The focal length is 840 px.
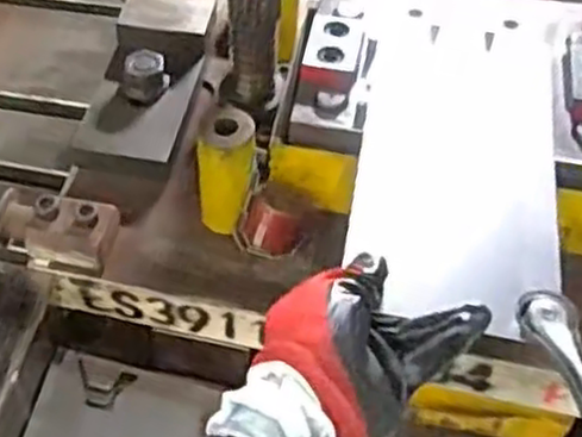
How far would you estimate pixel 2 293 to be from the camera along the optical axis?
60.1 cm

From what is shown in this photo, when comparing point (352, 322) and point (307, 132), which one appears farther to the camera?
point (307, 132)

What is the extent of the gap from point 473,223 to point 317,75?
0.503 ft

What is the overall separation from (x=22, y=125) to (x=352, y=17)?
1.312 feet

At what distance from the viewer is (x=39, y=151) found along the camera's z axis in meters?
0.88

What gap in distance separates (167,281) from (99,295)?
2.04 inches

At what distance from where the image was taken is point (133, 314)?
62.8 centimetres

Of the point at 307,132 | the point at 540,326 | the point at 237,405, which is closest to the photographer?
the point at 237,405

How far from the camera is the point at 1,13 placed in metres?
1.00

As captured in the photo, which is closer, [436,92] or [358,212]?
[358,212]

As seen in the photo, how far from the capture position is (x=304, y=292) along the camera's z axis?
0.46 m

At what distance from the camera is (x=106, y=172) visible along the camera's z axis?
67.6cm

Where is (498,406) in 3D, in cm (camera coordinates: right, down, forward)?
(14.2, 13.1, 64.2)

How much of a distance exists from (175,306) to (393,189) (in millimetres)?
180

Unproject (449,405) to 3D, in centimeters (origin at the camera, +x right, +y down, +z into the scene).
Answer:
(11.0, 13.2, 64.5)

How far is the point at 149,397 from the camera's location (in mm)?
635

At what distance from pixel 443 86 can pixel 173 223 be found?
22.3 centimetres

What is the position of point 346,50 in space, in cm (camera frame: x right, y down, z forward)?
(4.0, -12.4, 62.7)

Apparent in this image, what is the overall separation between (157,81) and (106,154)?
86 mm

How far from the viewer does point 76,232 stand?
0.59m

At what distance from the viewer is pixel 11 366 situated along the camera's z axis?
0.56 m

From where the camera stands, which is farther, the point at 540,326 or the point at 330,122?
the point at 330,122

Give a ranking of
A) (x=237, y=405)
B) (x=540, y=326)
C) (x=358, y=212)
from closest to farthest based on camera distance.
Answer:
(x=237, y=405) < (x=540, y=326) < (x=358, y=212)
